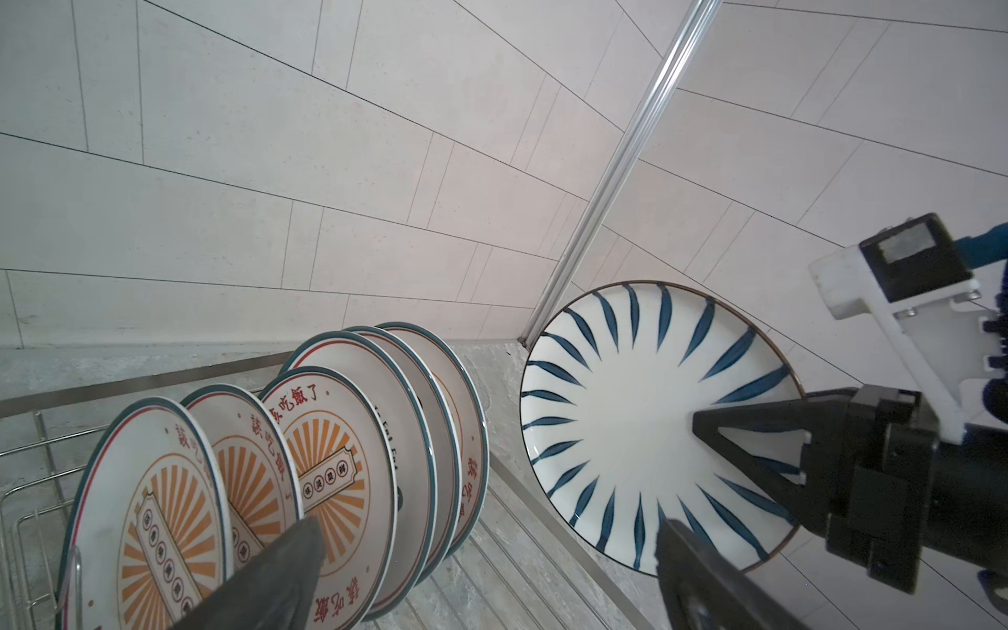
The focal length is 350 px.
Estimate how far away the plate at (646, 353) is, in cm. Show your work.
Actual span ≈ 19.9 cm
Edges: (653, 575), (666, 283)
Apparent span = √((666 − 653)² + (575 − 283)²) = 292 px
Distance = focal length × actual span / apparent span = 350 × 19.9 / 292 = 23.9 cm
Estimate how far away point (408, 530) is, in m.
0.230
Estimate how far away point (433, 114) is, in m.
0.483
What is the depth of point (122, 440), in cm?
21.9
